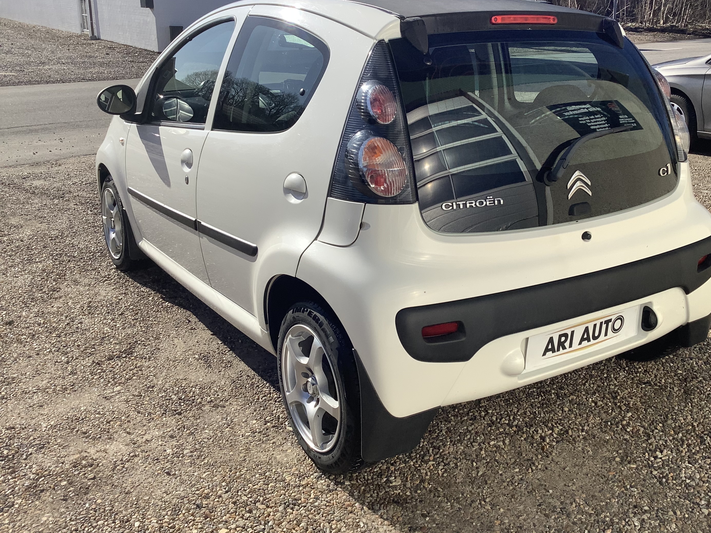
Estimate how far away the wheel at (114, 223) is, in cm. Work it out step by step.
Edges: (107, 187), (117, 259)
Physical size ≈ 40.3 cm
Size in pixels = √((117 - 107)² + (259 - 187)²) = 73 px
Focal length ≈ 750 px
Depth = focal length × physical size / size in pixels = 750 × 40.3 / 73 = 414.0 cm
